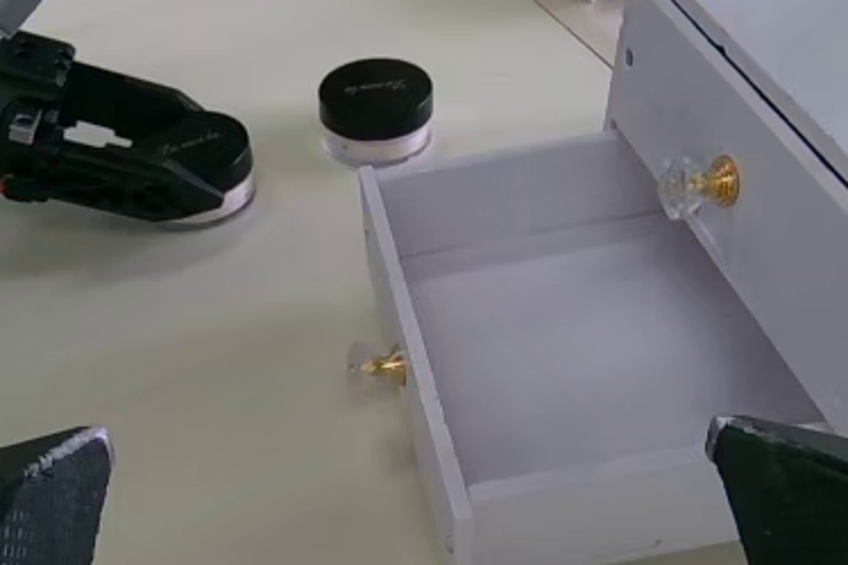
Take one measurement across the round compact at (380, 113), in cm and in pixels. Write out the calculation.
Physical size ≈ 5.1 cm
Endpoints: (320, 113), (431, 113)
Size in pixels = 431 − 320 = 111 px
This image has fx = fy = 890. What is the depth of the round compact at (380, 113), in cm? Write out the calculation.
Depth = focal length × physical size / size in pixels = 890 × 5.1 / 111 = 40.9 cm
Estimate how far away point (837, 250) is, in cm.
20.0
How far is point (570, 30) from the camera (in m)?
0.481
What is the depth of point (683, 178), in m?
0.242
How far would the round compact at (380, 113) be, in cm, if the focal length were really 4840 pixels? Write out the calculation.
Depth = focal length × physical size / size in pixels = 4840 × 5.1 / 111 = 222.4 cm
